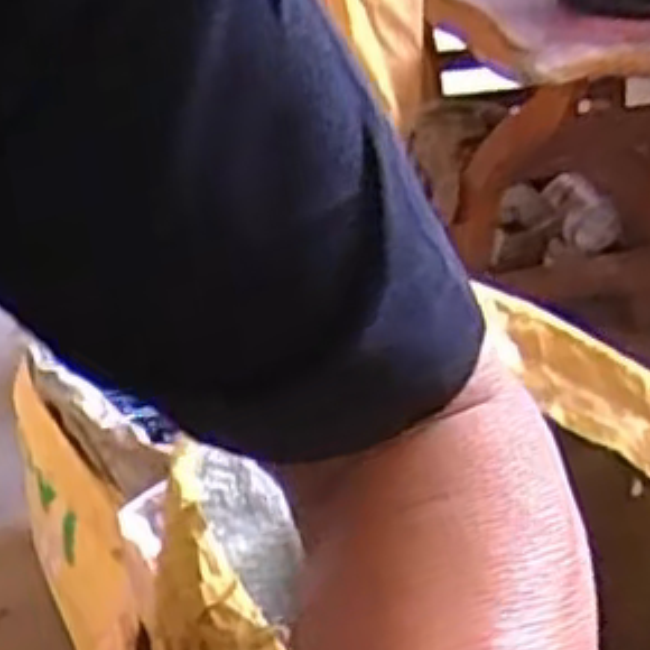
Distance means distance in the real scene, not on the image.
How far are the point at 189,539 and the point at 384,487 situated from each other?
18.1cm

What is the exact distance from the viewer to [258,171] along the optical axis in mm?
255

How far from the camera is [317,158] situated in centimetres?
26.3

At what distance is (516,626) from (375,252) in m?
0.082

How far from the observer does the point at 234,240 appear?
253 mm

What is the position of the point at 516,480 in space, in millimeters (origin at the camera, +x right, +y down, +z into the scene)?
(42, 34, 288)

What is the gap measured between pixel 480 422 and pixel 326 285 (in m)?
0.054

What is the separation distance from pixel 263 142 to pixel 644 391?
0.361m

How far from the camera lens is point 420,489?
0.925 feet

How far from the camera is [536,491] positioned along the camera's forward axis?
0.291 m

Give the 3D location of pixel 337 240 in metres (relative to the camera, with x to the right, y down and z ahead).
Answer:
(0.002, -0.017, 0.268)

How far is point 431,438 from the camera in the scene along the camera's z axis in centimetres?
28.9

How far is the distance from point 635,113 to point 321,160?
180.3cm

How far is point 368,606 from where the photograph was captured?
27.1 cm

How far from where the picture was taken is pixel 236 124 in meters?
0.250

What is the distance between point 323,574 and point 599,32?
1304mm

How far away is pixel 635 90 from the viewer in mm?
2022

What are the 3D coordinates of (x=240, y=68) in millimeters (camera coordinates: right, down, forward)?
(-16, -48, 248)
